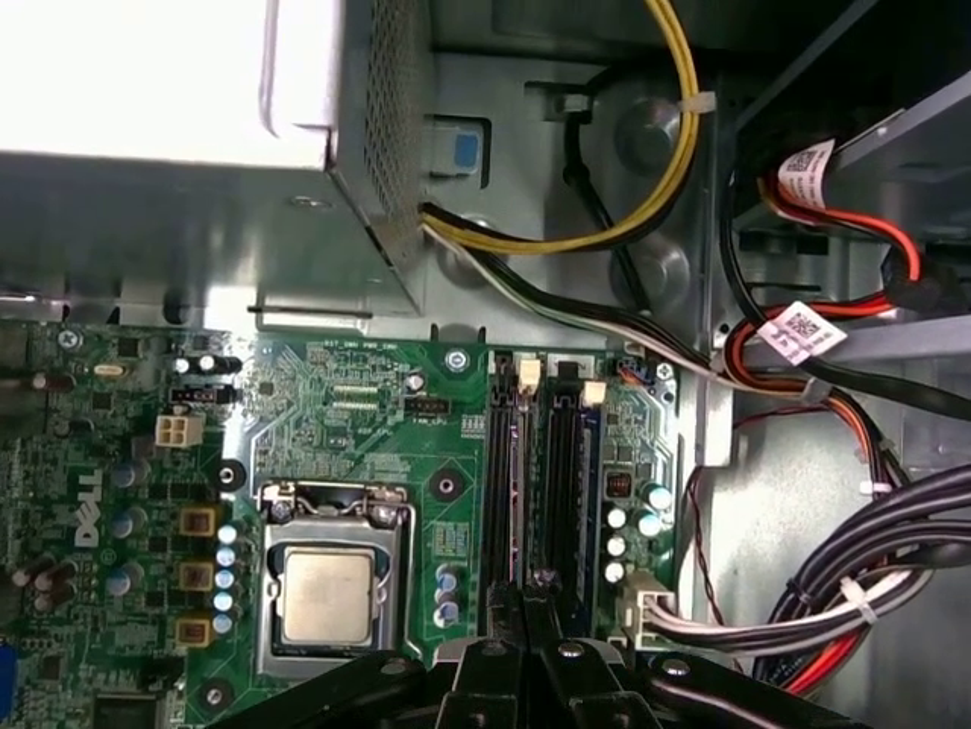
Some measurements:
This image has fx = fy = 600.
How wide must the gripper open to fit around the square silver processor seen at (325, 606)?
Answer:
3.0cm
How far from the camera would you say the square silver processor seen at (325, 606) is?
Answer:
20.0cm
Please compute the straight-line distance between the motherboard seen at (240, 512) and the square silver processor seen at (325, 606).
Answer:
4.3cm
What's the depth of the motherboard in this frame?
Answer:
20.4cm
